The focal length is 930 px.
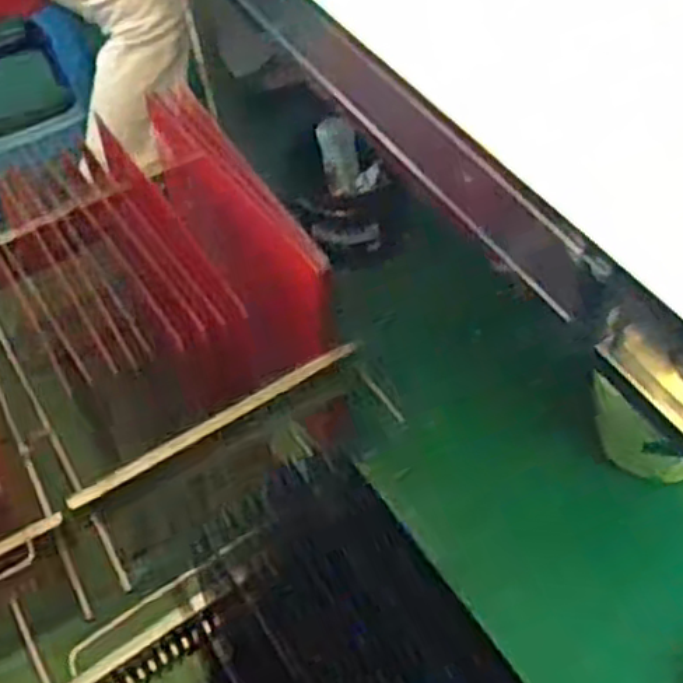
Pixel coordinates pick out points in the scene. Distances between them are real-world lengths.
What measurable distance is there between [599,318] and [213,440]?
1.904ft

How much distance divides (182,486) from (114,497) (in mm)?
83

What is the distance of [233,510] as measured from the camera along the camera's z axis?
1.133 meters

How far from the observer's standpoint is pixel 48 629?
3.801ft

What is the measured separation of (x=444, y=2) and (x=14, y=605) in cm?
81.5

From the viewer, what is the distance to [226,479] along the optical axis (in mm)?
1169

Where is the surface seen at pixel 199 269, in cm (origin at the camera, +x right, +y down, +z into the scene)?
(-17.3, -8.9, 114.8)

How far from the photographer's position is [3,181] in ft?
4.419

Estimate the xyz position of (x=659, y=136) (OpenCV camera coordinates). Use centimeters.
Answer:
(18.7, -12.0, 53.4)

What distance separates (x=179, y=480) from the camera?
3.818 feet

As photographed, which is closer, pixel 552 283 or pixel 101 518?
pixel 552 283

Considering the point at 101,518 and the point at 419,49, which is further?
the point at 101,518

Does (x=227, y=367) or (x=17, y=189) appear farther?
(x=17, y=189)

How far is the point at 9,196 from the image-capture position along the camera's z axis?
134.0 centimetres

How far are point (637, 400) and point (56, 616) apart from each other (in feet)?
2.513

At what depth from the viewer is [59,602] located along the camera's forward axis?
1173 millimetres

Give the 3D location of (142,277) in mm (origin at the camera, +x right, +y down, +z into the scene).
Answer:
(-245, -79, 1158)

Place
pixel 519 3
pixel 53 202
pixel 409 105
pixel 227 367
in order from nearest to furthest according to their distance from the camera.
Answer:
pixel 519 3, pixel 409 105, pixel 227 367, pixel 53 202

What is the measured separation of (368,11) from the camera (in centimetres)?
81.2

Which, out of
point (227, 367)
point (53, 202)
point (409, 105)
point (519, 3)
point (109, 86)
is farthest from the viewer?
point (109, 86)

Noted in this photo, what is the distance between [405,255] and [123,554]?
2.125 feet

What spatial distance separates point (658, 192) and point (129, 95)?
1096 mm

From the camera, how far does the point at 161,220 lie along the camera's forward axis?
121.5 cm
